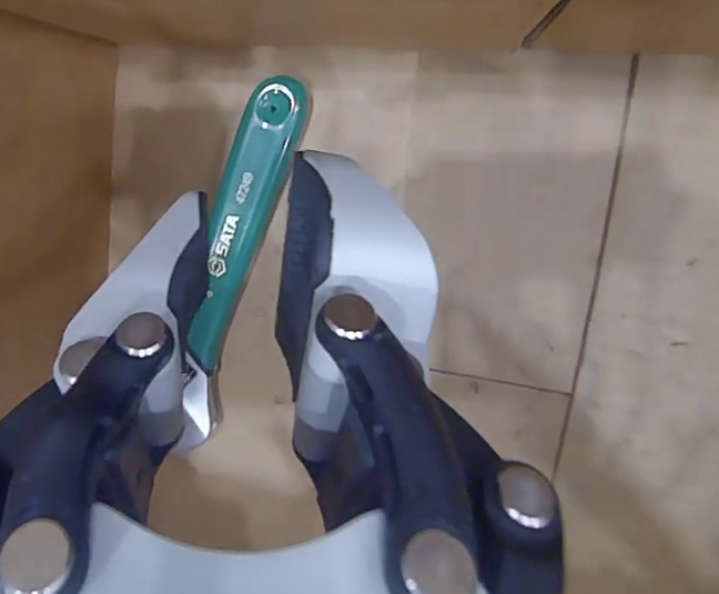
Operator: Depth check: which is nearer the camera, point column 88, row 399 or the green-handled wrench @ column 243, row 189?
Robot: point column 88, row 399
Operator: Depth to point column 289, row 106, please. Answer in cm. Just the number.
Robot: 17.5
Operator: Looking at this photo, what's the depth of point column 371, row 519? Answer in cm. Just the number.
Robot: 6.9
